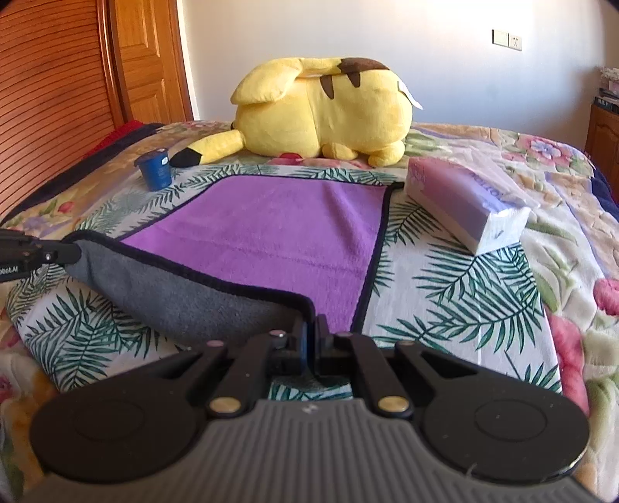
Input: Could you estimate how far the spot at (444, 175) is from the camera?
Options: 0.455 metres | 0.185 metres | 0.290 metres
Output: 0.290 metres
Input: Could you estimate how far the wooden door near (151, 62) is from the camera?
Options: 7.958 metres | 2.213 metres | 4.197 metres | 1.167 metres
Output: 1.167 metres
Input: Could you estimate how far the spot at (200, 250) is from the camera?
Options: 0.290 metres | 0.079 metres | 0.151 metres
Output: 0.290 metres
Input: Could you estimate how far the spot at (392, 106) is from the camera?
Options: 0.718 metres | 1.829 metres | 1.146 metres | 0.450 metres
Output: 0.450 metres
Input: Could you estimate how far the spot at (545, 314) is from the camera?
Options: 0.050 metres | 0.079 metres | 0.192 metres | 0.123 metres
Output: 0.192 metres
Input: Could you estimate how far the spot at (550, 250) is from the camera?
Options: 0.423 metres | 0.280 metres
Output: 0.280 metres
